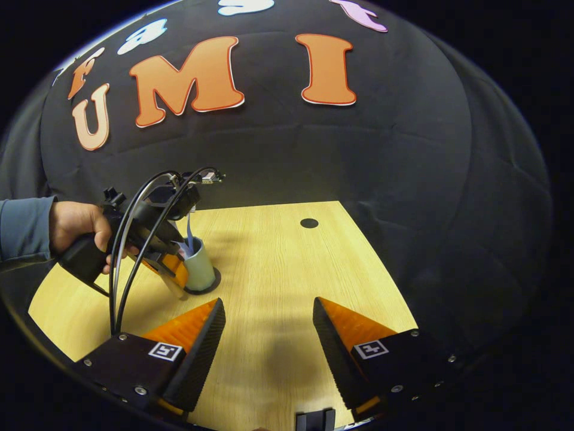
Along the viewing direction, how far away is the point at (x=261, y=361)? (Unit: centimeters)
About 19.7 cm.
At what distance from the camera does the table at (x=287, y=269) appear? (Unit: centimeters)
I'd say 37.6 cm.
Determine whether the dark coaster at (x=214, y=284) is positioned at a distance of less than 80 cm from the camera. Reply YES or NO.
YES.
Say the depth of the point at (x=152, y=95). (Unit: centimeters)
36.0 cm, roughly.
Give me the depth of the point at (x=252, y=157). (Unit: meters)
It's roughly 0.548 m from the lens.
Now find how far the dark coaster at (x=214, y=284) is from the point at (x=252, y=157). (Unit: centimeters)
Straight line: 41.5 cm.
